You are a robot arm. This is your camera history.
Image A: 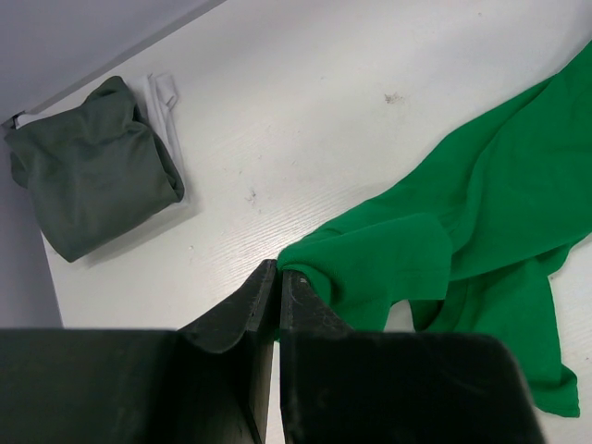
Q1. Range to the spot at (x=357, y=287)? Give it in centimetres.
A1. about 15.2cm

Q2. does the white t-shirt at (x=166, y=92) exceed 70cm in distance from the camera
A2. no

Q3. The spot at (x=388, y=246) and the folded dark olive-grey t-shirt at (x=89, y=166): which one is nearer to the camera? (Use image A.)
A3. the spot at (x=388, y=246)

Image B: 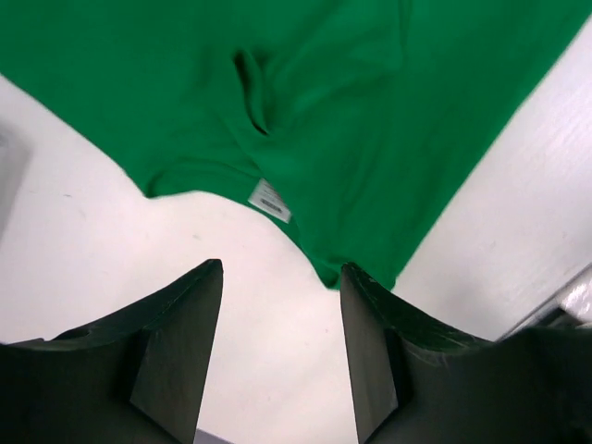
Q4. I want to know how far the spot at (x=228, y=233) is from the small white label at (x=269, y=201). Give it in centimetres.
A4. about 5.0cm

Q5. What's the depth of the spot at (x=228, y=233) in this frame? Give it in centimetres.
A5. about 30.1cm

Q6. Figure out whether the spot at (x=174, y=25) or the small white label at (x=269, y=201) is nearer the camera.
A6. the spot at (x=174, y=25)

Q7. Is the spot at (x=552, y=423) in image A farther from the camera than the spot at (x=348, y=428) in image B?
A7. no

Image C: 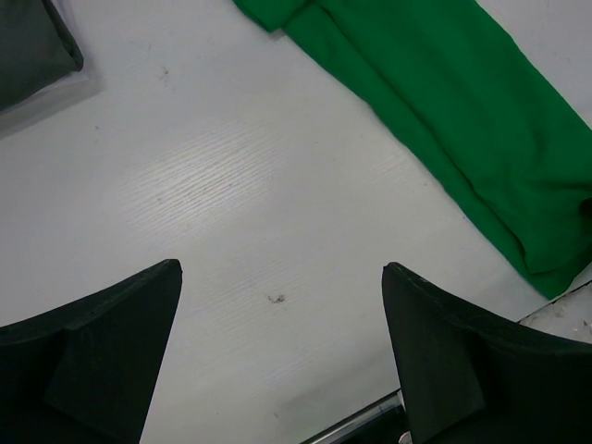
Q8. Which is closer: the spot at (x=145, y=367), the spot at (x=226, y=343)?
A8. the spot at (x=145, y=367)

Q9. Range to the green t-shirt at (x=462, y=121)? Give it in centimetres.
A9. about 38.4cm

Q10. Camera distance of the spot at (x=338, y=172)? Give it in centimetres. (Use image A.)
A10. about 40.6cm

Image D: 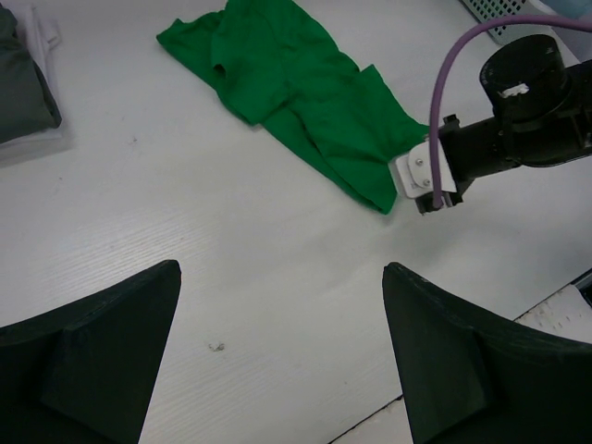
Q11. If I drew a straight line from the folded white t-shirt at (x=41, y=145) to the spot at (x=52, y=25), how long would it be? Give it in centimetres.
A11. about 17.9cm

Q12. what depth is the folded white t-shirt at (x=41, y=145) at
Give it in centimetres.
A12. about 42.3cm

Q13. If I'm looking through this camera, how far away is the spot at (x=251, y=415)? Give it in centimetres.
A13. about 37.0cm

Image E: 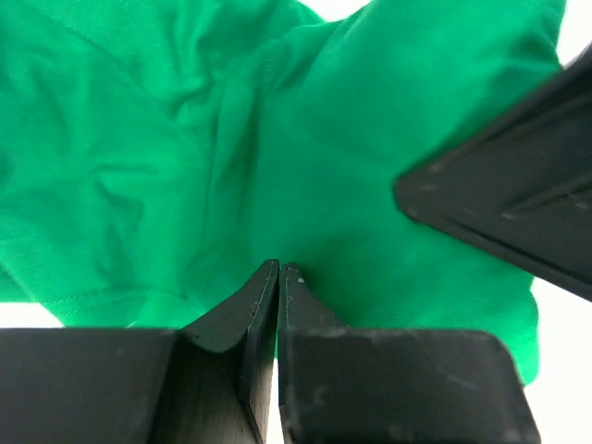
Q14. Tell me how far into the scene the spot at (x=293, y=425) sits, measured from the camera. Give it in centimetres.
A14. about 2.9cm

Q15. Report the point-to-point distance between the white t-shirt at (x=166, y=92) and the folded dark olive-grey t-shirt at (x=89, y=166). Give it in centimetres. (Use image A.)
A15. about 14.1cm

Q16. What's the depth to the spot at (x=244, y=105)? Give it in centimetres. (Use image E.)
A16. about 18.6cm

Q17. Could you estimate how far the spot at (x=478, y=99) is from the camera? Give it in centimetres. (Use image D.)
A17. about 59.2cm

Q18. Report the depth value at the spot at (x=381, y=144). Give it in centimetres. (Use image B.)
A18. about 26.0cm

